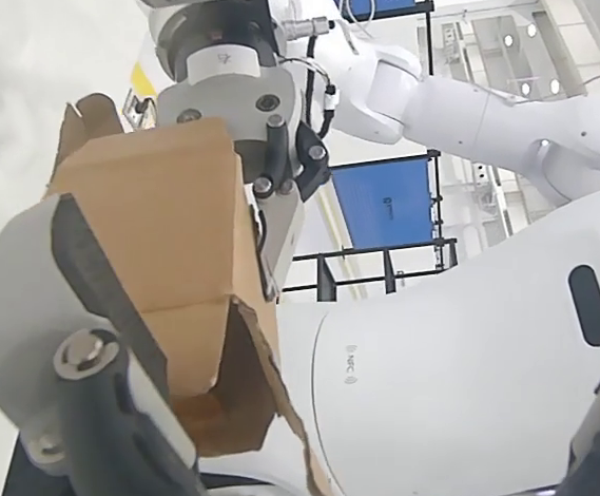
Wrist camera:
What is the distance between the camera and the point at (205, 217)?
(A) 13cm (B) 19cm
B
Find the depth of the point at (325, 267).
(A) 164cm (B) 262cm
B
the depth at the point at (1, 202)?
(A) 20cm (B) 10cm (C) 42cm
C
